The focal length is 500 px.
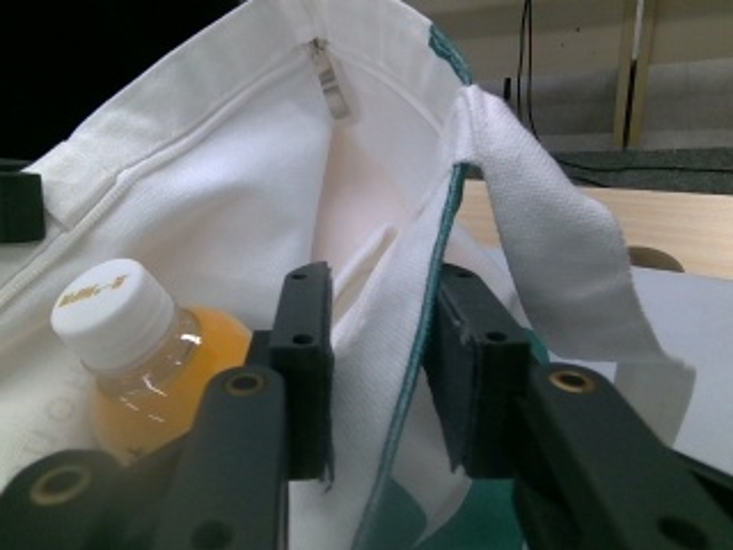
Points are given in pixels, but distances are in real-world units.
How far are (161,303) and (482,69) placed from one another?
1447mm

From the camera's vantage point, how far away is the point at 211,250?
0.656 feet

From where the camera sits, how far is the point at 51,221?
172 mm

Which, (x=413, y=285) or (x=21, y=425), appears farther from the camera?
(x=21, y=425)

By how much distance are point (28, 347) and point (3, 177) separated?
6.0cm

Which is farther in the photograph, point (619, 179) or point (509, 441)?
point (619, 179)

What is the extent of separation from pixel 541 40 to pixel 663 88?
0.537 m

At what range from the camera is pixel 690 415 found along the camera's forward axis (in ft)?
0.775

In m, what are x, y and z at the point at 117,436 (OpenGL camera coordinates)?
(-0.076, -0.049, -0.147)

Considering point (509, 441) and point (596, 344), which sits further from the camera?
point (596, 344)

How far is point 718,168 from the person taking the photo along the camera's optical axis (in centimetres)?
130.2

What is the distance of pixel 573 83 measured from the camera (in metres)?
1.730

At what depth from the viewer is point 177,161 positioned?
19.2 cm

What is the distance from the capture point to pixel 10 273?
165mm

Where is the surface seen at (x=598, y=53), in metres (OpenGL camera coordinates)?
(0.586, 0.560, -1.293)

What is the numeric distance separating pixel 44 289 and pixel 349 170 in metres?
0.125

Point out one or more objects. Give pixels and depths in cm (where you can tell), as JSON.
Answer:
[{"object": "teal-edged fabric", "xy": [388, 285]}, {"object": "white cap", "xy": [113, 303], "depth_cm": 13.4}]

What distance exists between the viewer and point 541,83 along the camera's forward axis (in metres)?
1.783
